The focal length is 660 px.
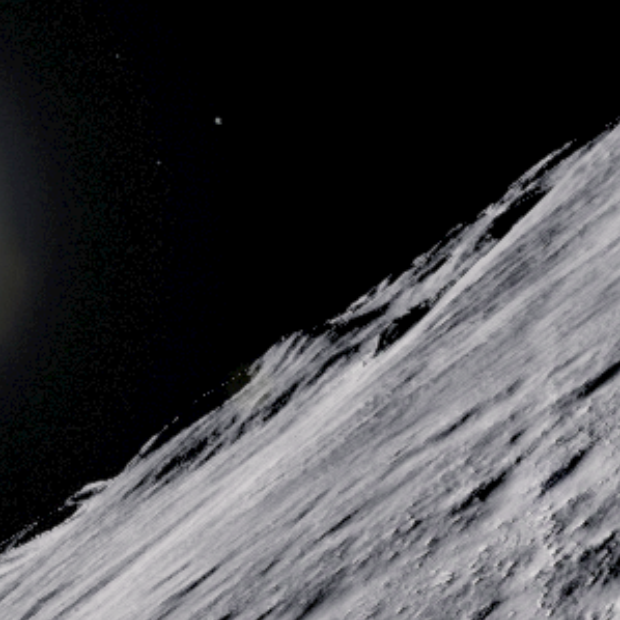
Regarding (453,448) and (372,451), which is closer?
(453,448)

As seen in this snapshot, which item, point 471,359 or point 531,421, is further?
point 471,359

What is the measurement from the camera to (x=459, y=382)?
1395 cm

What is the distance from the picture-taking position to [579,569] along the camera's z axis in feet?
13.4

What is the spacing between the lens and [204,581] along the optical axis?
37.2 feet

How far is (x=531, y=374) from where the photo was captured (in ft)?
34.2

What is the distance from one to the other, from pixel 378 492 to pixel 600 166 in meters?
48.3

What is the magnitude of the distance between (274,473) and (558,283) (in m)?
10.1

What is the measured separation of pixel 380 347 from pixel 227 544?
65018 mm

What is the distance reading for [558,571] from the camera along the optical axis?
4.23 m

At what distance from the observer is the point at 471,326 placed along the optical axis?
22.2m

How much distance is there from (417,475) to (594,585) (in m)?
5.25

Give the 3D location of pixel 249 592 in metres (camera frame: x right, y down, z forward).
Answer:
(-0.82, 3.92, 8.75)

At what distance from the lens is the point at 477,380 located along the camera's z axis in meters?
12.9

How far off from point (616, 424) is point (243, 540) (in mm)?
8620

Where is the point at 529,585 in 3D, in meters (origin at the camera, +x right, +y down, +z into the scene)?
(1.56, 1.95, 4.31)

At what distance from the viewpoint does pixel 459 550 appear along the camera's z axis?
5699mm

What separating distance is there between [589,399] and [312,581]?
390 cm

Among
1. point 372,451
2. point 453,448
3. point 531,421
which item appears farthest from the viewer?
point 372,451

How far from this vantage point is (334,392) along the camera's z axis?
75.5m

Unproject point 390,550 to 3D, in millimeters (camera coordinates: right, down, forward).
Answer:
(887, 2630, 6830)

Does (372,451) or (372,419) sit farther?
(372,419)

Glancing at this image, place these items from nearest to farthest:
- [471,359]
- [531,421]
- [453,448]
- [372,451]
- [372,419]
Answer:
[531,421]
[453,448]
[372,451]
[471,359]
[372,419]
